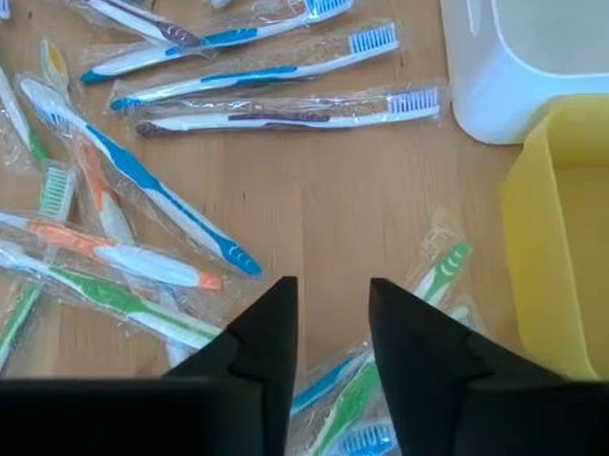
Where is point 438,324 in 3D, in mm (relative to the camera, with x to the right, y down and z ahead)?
(25, 18, 79)

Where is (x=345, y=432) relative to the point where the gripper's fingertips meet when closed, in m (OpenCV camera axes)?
(0.010, 0.078, 0.084)

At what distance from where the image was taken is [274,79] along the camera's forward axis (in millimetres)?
256

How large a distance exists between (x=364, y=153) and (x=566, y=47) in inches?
5.71

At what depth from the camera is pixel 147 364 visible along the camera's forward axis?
0.224 m

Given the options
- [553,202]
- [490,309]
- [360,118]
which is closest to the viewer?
[553,202]

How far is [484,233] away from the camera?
23.5cm

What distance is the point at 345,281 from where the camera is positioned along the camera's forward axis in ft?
0.760

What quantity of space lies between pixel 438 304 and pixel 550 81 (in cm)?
12.0

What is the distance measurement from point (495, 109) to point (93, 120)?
23.5 cm

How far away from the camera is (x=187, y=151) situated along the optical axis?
0.254 metres

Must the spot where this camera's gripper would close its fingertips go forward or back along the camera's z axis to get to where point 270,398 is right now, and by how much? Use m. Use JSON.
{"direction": "back", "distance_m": 0.047}

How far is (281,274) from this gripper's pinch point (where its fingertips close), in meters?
0.127

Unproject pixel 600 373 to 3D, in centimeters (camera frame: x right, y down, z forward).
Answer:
(15.3, 7.5, 21.4)

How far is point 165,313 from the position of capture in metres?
0.215

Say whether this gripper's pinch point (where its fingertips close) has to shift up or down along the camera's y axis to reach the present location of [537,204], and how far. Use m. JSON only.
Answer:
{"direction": "up", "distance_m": 0.029}

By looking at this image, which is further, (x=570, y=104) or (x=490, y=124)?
(x=490, y=124)

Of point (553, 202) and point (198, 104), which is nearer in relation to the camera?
point (553, 202)

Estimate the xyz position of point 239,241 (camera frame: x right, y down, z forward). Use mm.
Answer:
(-38, 8, 240)

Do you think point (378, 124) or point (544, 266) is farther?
point (378, 124)

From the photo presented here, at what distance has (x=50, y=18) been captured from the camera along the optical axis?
0.277 m

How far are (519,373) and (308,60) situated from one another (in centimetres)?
23.7

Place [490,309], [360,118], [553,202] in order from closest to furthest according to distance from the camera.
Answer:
[553,202], [490,309], [360,118]

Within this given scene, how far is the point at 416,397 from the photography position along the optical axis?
3.02 inches

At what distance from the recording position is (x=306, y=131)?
253mm

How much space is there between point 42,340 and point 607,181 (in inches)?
13.20

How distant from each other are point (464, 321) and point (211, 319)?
13.7cm
